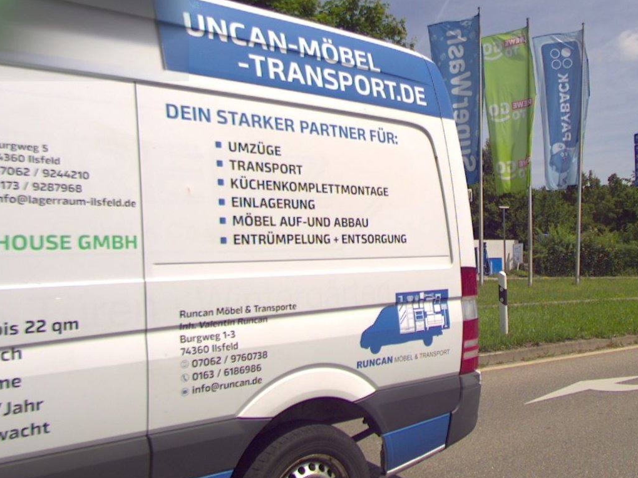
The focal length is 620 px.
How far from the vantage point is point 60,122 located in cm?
245

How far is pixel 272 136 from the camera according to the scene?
291cm

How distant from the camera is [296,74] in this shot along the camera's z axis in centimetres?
300

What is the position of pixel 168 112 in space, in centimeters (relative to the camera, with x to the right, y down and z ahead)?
(-62, -51, 269)

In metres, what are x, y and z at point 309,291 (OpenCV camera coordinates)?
(-0.03, 0.23, 2.89)

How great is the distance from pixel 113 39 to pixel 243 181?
733 millimetres

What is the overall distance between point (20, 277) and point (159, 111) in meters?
0.83

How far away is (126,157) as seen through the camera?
101 inches

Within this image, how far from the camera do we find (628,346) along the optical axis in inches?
369

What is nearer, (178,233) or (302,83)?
(178,233)

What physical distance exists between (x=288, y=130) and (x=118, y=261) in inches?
37.7

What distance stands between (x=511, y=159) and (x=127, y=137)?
21646 millimetres

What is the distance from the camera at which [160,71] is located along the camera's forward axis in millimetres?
2678

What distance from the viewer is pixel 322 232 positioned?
9.72ft

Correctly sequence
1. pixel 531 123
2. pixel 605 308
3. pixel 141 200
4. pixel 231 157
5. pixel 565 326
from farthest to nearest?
pixel 531 123
pixel 605 308
pixel 565 326
pixel 231 157
pixel 141 200

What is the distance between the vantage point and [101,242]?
97.1 inches

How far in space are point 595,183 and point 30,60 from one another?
59372mm

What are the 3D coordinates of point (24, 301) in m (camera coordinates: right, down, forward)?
(-1.01, 0.21, 2.31)

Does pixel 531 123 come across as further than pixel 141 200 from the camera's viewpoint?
Yes

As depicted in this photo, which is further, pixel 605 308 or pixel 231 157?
pixel 605 308

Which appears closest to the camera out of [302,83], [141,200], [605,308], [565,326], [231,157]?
[141,200]

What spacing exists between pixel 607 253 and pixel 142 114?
35454mm

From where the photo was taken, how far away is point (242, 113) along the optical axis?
9.35 feet
